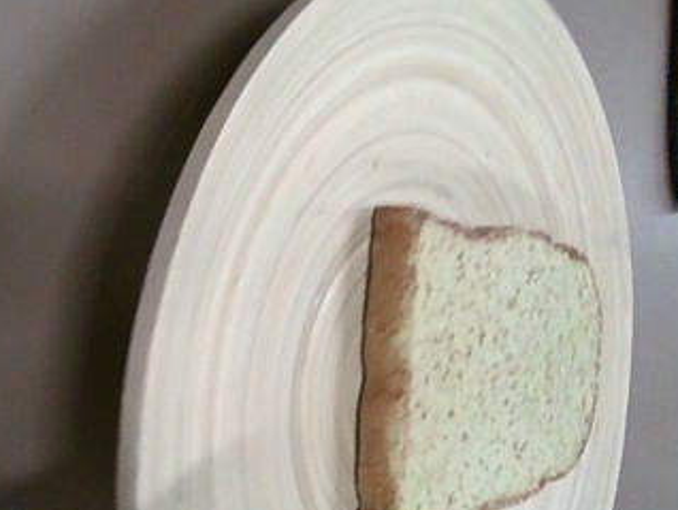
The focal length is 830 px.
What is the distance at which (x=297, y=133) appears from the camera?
0.22m

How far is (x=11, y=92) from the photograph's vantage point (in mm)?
193

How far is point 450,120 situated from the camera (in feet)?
0.95

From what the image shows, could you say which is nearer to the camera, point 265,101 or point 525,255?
point 265,101

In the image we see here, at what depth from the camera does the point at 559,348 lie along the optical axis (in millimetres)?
346

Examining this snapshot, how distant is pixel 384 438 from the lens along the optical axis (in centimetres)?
25.6

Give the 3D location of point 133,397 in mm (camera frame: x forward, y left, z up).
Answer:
(174, 44, -31)

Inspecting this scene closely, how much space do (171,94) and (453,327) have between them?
0.392ft

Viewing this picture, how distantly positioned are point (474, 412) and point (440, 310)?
46mm

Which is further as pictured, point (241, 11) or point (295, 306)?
point (241, 11)

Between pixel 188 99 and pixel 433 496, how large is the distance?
151 millimetres

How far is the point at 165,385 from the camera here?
0.589 ft

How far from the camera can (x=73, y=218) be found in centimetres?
20.7

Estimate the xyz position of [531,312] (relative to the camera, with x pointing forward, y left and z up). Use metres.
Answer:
(0.325, -0.074, -0.023)

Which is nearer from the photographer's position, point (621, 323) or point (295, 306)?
point (295, 306)

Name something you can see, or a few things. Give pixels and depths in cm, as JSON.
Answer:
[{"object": "plate", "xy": [241, 395], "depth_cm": 21.1}, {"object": "toast", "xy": [489, 363], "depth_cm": 30.1}]

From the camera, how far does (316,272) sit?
0.24 m

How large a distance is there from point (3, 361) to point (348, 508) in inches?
4.66
